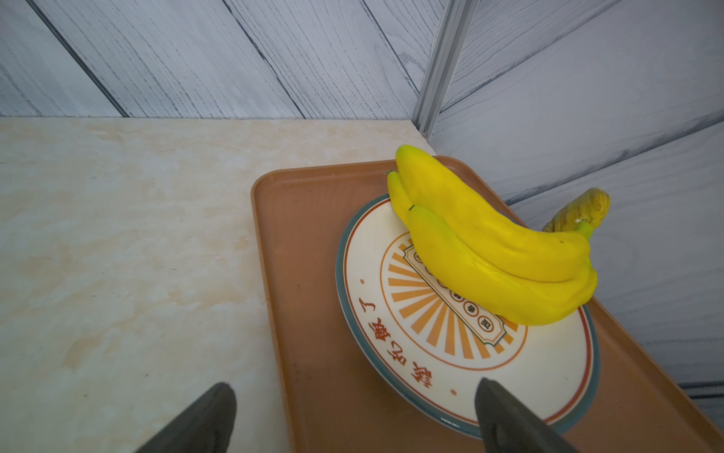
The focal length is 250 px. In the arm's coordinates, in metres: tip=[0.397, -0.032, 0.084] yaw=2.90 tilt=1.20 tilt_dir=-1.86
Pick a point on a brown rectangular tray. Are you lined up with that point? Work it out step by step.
Brown rectangular tray: at (306, 313)
Going straight down, the gripper lands at: (342, 415)
Offset right in the image ≈ -0.029 m
Offset up in the image ≈ 0.056 m
Image right, in the arm's axes = (cos(yaw), sin(yaw)) = (cos(2.90), sin(2.90)) = (-0.971, 0.239)
Image up, in the arm's axes = (-sin(yaw), cos(yaw)) = (-0.239, -0.971)
Move = offset right · image right + offset up · image up = -0.029 · (-0.971, 0.239) + 0.056 · (-0.239, -0.971) = (0.015, -0.061) m
Target = tip + move = (0.397, -0.032) + (0.015, -0.061) = (0.412, -0.093) m
Distance to move = √(0.015² + (-0.061)²) = 0.063 m
Lined up (within 0.02 m)? 0.063 ≥ 0.02, so no
